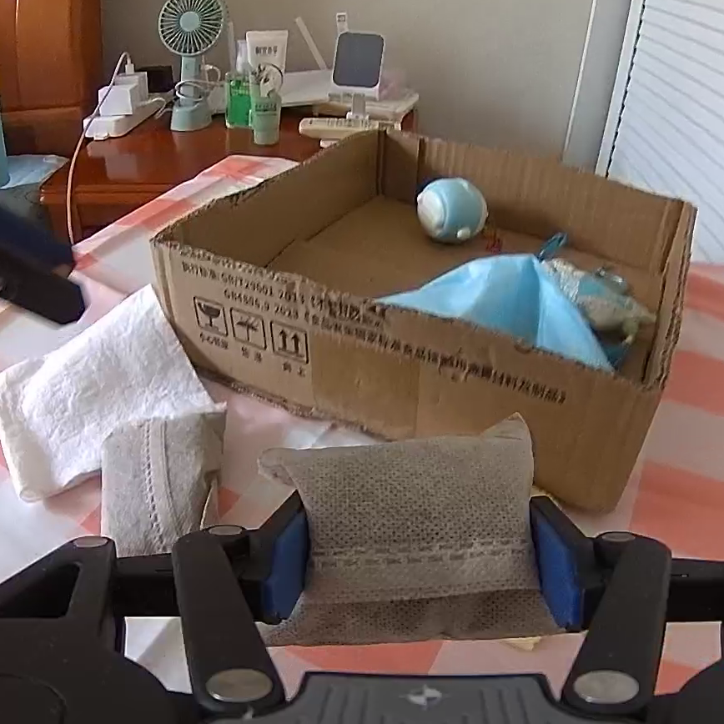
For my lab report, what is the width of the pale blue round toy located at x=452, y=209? Around 48 millimetres
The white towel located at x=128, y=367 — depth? Around 298 millimetres
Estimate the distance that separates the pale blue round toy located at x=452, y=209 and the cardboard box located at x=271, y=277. Around 182 millimetres
